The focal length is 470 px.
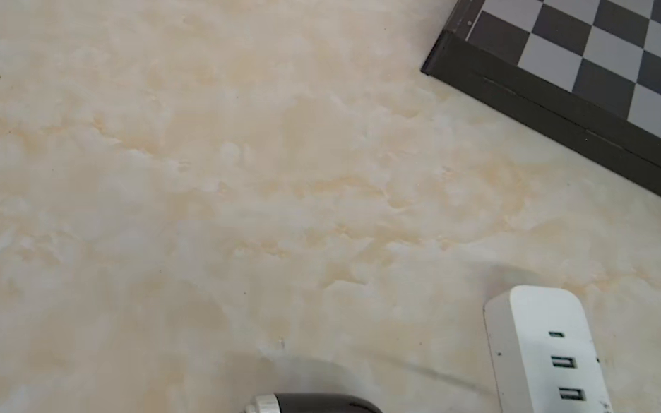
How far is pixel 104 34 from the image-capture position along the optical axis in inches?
12.35

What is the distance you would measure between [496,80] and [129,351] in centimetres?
28.8

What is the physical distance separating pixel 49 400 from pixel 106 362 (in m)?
0.031

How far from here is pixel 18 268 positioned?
0.228 meters

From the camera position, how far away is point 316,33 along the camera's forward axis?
1.202ft

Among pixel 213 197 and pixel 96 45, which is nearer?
pixel 213 197

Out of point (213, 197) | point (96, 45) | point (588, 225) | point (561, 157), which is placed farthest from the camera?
point (561, 157)

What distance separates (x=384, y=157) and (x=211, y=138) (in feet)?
0.377

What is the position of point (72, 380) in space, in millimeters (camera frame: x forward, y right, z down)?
(214, -127, 81)

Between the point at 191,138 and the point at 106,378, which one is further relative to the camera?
the point at 191,138

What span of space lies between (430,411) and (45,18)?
34.3 cm

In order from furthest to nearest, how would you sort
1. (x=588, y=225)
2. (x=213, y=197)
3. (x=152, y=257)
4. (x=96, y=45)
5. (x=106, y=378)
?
(x=588, y=225) > (x=96, y=45) > (x=213, y=197) > (x=152, y=257) > (x=106, y=378)

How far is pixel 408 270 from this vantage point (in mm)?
295

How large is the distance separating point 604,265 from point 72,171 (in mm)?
329

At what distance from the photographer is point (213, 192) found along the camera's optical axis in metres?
0.282

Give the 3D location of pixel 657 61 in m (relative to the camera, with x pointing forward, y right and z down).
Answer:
(0.378, 0.214, -0.093)

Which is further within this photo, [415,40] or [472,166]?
[415,40]

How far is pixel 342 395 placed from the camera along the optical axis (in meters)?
0.229

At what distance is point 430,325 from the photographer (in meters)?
0.283

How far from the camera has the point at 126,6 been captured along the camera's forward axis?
0.331 metres

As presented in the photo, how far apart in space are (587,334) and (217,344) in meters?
0.189

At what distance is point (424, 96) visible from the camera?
36.3 centimetres

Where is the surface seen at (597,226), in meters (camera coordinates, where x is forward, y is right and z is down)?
(0.347, 0.163, 0.012)
